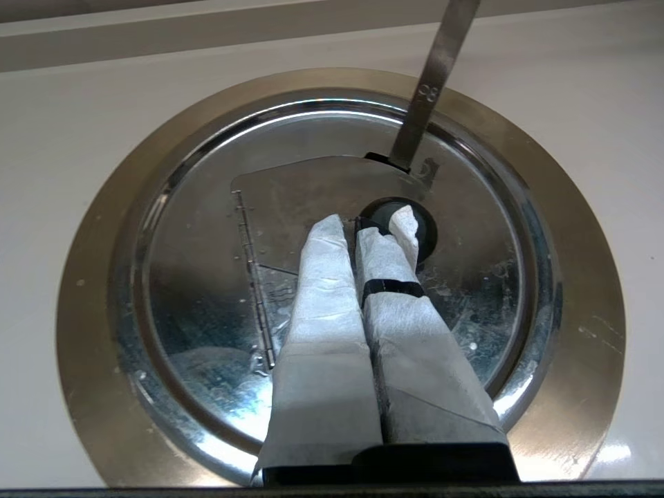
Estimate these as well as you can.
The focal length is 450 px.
depth from camera for the stainless lid at pixel [197, 277] 23.0 cm
How far is point [127, 286] from me, looking through this camera? 22.3 cm
Give me the range from the camera to point [628, 391]. 21.6 cm
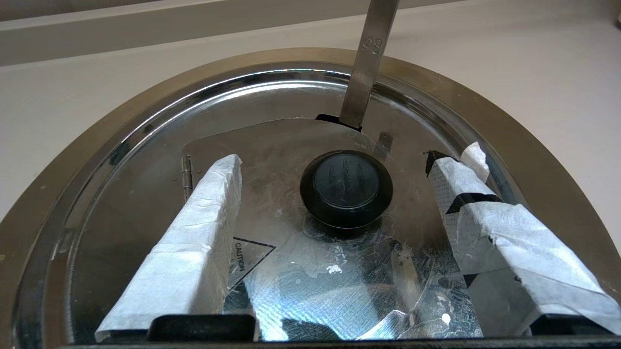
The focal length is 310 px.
depth from camera for point [587, 195] 15.8 cm
How far is point [133, 120] from me, looking through this camera? 18.8 cm
Give me the range from the camera to point [297, 295]. 12.0 cm
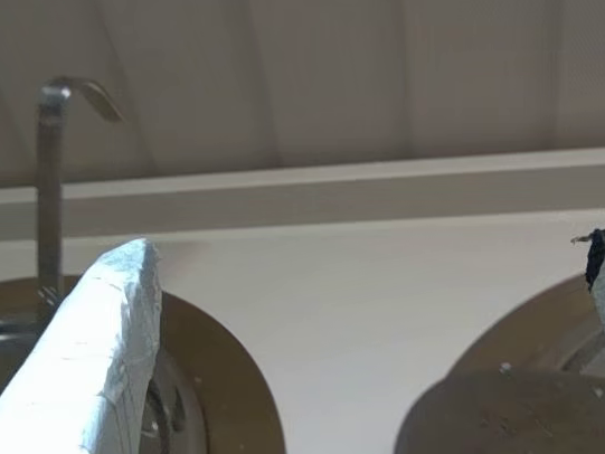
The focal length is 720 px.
depth from camera for point [95, 332] 9.9 cm
How far is point [59, 450] from me, looking through this camera? 7.9 cm
Give me the range from the camera to point [64, 395]. 8.7 cm
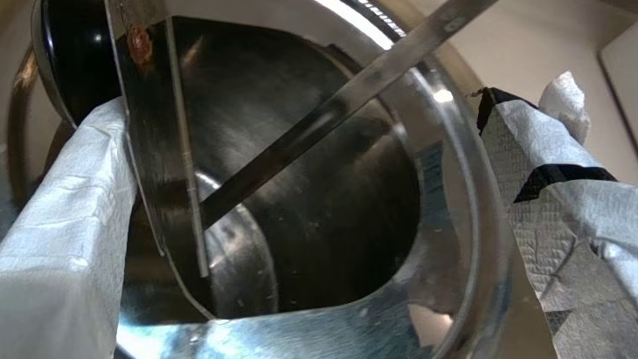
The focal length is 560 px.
depth from camera for point [14, 181] 16.9 cm
How far is point [518, 334] from me, looking through this camera? 25.5 cm
Give me the range from the camera to point [20, 182]. 17.0 cm
